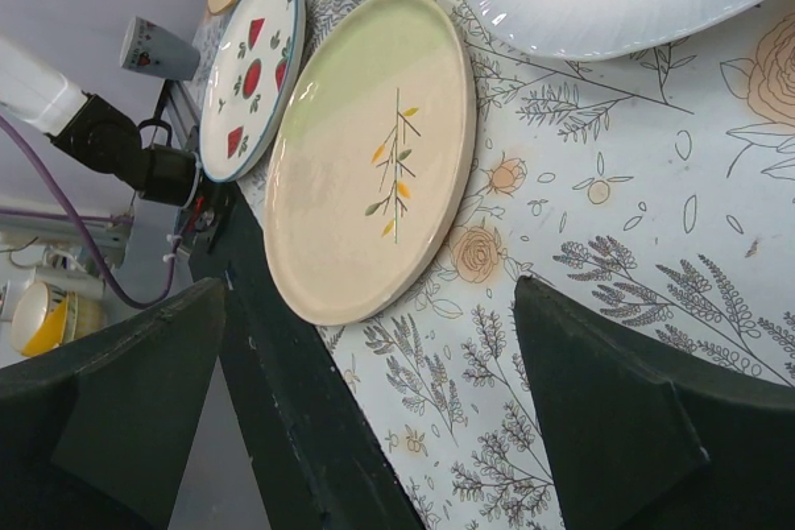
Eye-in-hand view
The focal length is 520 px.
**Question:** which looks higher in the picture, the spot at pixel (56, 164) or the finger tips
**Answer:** The spot at pixel (56, 164) is higher in the picture.

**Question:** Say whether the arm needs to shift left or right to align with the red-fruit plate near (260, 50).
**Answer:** Left, as far as I can tell.

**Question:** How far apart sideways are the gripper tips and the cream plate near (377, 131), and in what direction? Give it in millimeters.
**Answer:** About 3 millimeters right, I think.

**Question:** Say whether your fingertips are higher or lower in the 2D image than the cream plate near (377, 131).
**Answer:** In the 2D image, the fingertips appear lower than the cream plate near (377, 131).

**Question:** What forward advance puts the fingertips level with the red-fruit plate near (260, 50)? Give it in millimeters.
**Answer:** About 363 millimeters.

